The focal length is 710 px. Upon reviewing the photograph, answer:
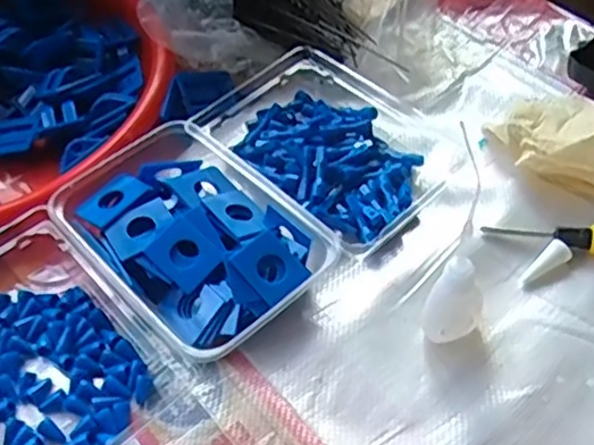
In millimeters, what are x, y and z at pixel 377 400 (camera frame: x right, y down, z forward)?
(45, 98, 393)

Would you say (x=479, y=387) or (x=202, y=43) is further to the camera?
(x=202, y=43)

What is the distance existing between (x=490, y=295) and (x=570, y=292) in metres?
0.049

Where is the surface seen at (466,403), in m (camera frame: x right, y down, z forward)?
(0.093, 0.100, 0.389)

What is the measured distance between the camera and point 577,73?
528mm

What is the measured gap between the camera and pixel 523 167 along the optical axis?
0.472 metres

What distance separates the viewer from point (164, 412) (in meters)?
0.401

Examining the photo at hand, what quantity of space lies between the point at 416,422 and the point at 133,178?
0.780 ft

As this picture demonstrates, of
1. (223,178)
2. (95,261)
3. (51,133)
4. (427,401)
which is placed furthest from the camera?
(51,133)

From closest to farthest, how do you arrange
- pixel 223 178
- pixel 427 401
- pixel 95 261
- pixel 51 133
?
pixel 427 401, pixel 95 261, pixel 223 178, pixel 51 133

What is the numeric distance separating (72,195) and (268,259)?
139mm

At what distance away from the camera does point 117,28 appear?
1.996 feet

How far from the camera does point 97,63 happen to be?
56.3 centimetres

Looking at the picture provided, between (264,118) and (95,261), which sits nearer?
(95,261)

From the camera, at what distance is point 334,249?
0.420 metres

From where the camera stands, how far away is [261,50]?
562 millimetres

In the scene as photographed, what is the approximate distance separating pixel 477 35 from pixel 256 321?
0.334m

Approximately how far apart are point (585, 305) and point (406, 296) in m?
0.106

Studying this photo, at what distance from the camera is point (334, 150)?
0.494m

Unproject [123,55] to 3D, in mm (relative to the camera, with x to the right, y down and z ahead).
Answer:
(-139, -134, 576)

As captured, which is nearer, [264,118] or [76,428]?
[76,428]

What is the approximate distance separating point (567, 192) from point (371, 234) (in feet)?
0.451

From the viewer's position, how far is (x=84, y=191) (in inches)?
18.44
